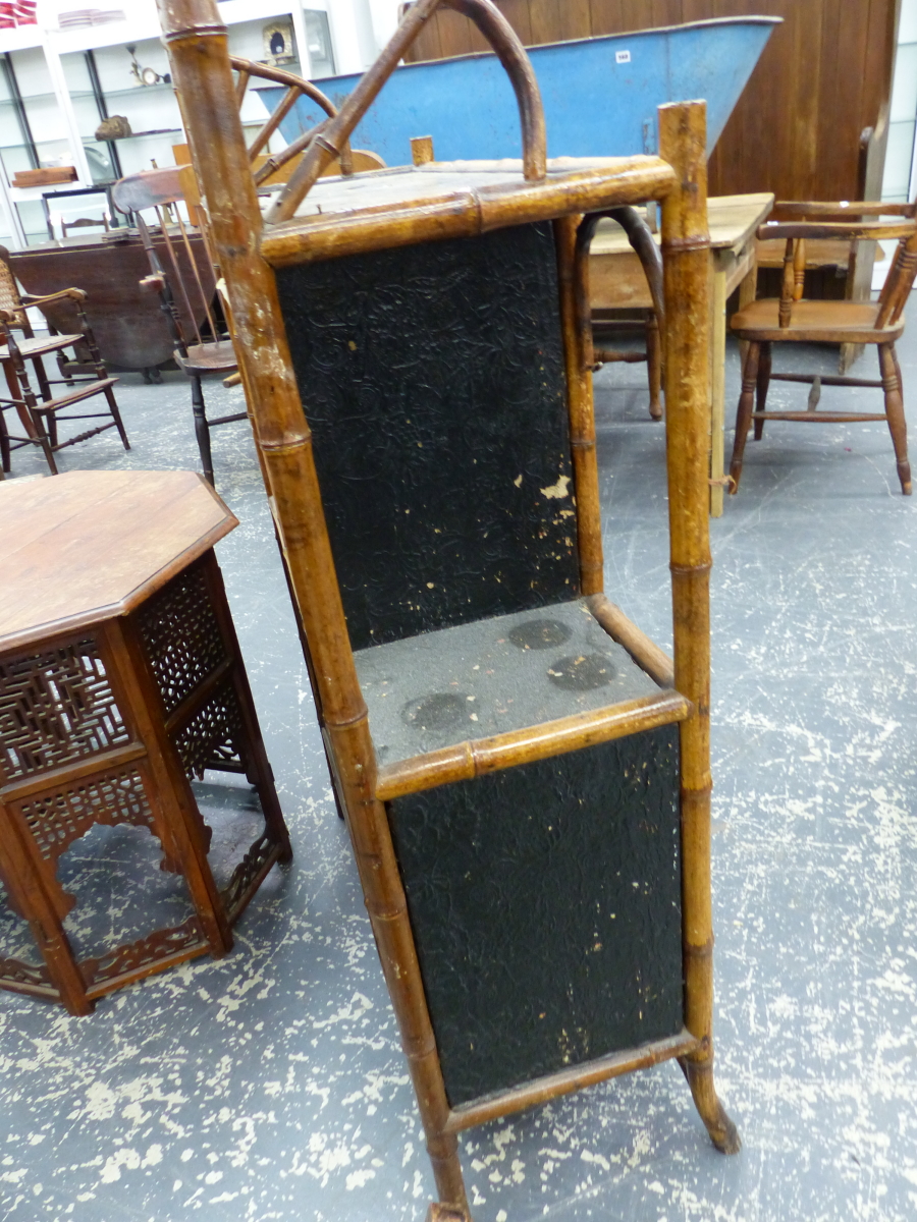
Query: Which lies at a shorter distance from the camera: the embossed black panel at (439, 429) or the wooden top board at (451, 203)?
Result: wooden top board
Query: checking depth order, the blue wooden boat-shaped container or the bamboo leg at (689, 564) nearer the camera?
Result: bamboo leg
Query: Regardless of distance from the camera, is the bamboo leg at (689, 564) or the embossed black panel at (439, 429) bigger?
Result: bamboo leg
